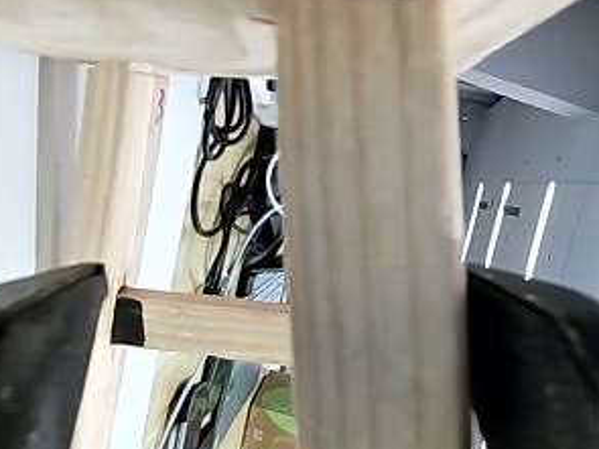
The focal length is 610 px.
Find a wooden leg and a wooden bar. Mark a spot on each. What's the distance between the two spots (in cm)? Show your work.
Wooden leg: pixel (370, 137), depth ~ 7.8 cm
Wooden bar: pixel (244, 330), depth ~ 23.9 cm
Difference across the image ~ 5.4 cm
Depth difference = 23.9 - 7.8 = 16.1 cm
Distance = sqrt(difference across the image**2 + depth difference**2) = sqrt(5.4**2 + 16.1**2) = 17.0 cm
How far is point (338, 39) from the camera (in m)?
0.077
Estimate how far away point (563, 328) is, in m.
0.072
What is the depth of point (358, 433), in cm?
8.1
